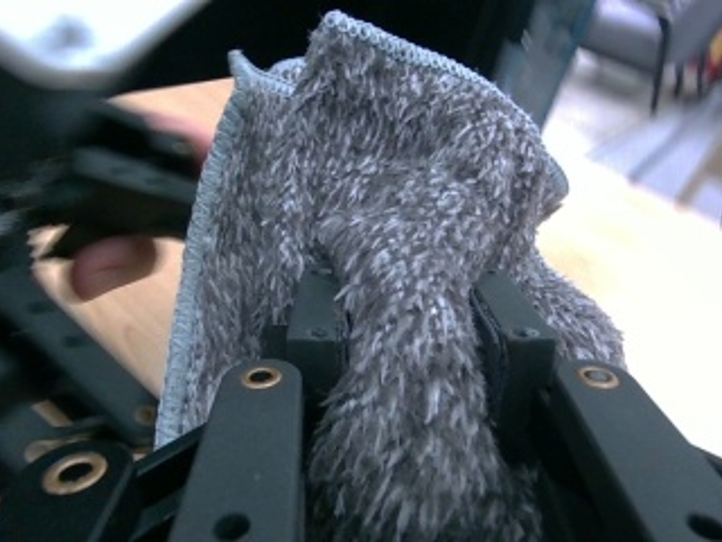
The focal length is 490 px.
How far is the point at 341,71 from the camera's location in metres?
0.110

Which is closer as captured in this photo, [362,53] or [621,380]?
[621,380]

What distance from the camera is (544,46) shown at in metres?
1.597

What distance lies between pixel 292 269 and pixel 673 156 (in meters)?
1.880

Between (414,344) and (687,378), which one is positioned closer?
(414,344)

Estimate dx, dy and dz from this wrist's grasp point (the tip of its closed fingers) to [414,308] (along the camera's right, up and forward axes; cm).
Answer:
(0.0, 0.1, -3.5)

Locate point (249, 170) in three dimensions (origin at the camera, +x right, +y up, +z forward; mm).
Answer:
(-25, 23, 111)

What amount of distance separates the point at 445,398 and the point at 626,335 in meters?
0.293

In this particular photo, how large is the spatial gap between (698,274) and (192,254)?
1.350ft

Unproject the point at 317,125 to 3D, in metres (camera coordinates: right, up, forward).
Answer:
(-0.010, 0.033, 0.111)

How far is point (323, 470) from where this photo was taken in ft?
0.225

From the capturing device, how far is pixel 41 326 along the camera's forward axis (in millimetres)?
95

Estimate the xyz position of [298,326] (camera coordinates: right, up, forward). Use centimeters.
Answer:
(-1.0, -0.9, 7.7)

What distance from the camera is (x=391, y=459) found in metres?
0.067

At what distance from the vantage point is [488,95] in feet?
0.357

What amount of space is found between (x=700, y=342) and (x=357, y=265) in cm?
33.1

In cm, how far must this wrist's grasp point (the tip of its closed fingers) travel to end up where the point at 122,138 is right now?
9.6

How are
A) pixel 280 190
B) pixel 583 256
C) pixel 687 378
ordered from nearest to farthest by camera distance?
pixel 280 190 < pixel 687 378 < pixel 583 256

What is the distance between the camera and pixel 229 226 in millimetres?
106

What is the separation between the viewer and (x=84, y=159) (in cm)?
12.7

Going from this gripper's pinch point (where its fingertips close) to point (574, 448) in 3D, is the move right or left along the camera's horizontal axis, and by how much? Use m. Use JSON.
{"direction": "right", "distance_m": 0.018}

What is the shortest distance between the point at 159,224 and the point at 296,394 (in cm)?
10.3

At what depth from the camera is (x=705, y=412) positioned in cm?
27.6

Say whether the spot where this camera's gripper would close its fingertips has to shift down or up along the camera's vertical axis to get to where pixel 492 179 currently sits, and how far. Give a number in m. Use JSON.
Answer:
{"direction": "up", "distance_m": 0.025}

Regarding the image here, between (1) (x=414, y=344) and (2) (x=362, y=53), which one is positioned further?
(2) (x=362, y=53)

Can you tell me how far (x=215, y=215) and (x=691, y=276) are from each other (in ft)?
1.308

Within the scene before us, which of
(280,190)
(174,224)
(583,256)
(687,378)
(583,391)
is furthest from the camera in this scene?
(583,256)
